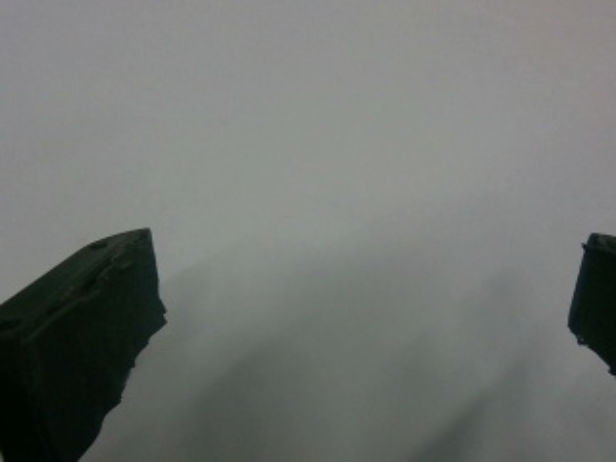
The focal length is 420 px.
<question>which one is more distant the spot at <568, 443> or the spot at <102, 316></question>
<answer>the spot at <568, 443></answer>
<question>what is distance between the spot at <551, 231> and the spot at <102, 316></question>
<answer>It's about 14.5 cm.</answer>
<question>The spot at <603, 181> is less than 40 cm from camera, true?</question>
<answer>Yes.</answer>
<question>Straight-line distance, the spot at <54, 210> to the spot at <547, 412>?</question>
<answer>Close to 17.0 cm.</answer>
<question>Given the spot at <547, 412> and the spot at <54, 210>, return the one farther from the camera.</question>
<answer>The spot at <54, 210>, by depth.</answer>
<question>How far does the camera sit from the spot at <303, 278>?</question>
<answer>The camera is 13.6 cm from the spot at <303, 278>.</answer>
